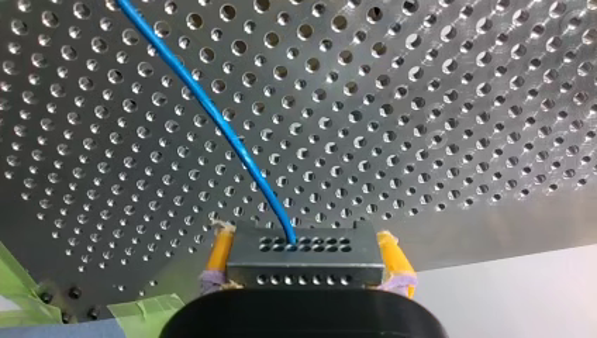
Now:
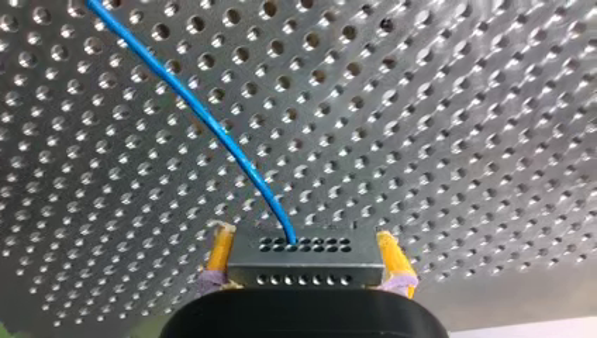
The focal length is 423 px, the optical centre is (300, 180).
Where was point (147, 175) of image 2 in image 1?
[158, 162]
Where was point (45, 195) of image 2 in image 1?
[65, 184]
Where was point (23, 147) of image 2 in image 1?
[41, 141]
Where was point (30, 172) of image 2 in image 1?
[48, 165]
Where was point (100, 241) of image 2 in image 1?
[120, 225]
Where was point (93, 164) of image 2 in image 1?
[107, 154]
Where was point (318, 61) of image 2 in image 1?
out of view
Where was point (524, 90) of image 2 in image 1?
out of view
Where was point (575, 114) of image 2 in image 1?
out of view
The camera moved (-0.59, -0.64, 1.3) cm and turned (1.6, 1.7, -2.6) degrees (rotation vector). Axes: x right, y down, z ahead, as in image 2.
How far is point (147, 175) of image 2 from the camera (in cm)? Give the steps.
In image 1: (158, 162)
Lens distortion: small
With the camera's turn undone = (158, 162) rotated by (-1.6, -1.7, 2.6) degrees = (145, 167)
Shift in y = 167 − 175 = -8 px, too small to triangulate
Estimated depth ≈ 28.0 cm
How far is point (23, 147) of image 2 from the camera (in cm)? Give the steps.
In image 1: (41, 141)
Lens distortion: small
With the camera's turn undone = (41, 141) rotated by (-1.6, -1.7, 2.6) degrees = (26, 140)
Shift in y = 140 − 147 = -7 px, too small to triangulate
Estimated depth ≈ 27.4 cm
